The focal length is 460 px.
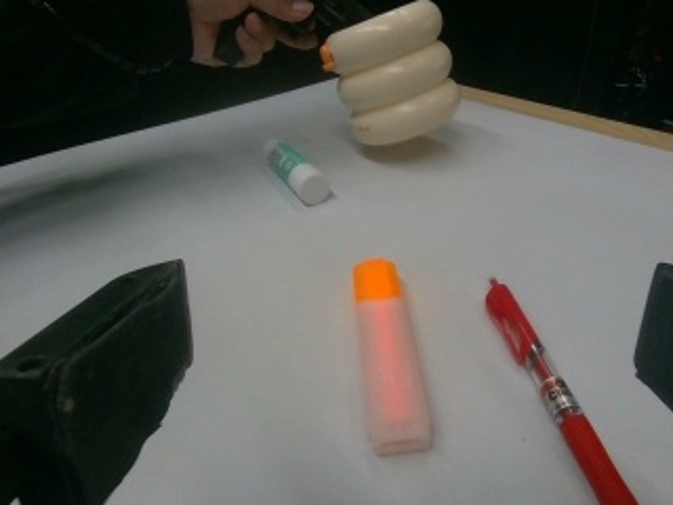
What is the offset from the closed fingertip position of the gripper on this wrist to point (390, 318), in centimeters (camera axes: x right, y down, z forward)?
(1.1, 2.7, 11.5)

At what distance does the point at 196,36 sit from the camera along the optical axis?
37.7cm

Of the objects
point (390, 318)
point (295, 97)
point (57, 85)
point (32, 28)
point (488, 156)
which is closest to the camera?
point (390, 318)

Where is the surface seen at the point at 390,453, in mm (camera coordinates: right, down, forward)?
(22, 80, 182)

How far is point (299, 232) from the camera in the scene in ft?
1.090

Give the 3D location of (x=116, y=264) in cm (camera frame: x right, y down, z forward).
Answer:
(-15.0, 0.8, 32.3)

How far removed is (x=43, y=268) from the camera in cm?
32.8

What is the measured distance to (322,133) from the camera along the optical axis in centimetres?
49.0

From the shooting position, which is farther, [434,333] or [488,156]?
[488,156]

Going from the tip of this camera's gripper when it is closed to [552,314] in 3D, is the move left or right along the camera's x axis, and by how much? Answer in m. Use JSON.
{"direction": "right", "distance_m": 0.099}

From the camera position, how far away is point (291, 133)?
0.499 meters

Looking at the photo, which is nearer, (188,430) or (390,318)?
(188,430)

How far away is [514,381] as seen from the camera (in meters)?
0.205

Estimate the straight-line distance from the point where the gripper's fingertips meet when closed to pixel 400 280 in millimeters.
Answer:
164

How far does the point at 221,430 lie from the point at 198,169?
298 millimetres

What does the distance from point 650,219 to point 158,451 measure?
1.068 ft

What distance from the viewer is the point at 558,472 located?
16.9cm

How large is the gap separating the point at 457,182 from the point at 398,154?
0.253ft

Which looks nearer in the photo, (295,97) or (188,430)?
(188,430)

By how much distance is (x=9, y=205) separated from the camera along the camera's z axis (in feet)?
1.372

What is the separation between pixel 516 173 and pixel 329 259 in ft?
0.604

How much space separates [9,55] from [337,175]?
25.0 centimetres

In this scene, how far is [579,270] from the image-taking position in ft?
0.864

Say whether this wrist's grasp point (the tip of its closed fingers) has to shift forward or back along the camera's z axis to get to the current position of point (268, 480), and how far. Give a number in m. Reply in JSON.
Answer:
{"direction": "forward", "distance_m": 0.070}

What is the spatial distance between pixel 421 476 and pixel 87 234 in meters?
0.307

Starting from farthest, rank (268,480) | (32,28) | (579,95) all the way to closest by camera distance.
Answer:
(579,95) > (32,28) > (268,480)

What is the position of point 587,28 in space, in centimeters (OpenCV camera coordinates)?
(75.3, -67.1, 131.3)
